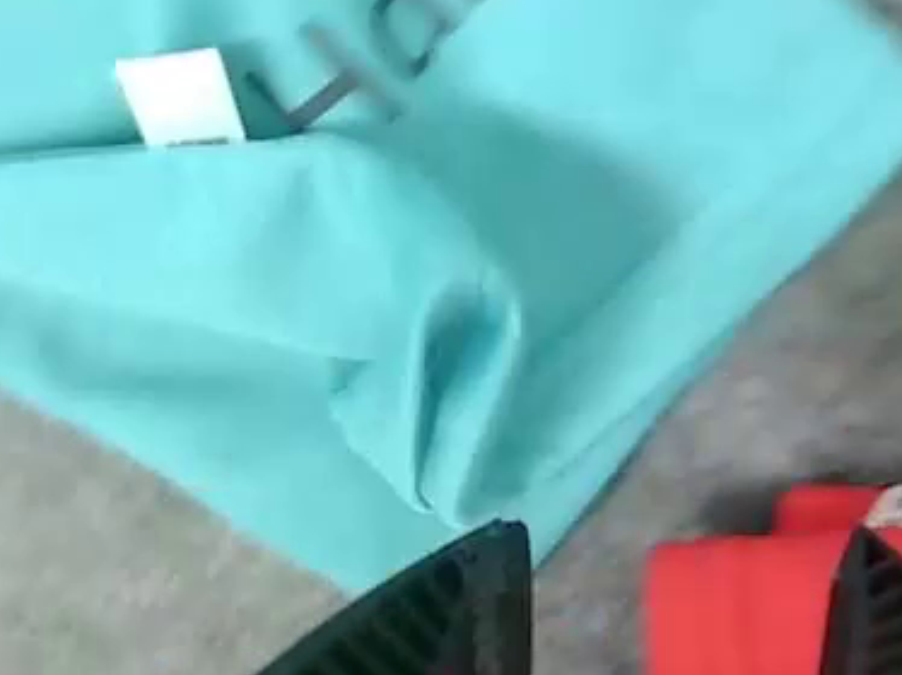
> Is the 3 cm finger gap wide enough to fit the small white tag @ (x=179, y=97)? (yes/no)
yes
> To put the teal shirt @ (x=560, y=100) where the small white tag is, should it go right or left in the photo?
left
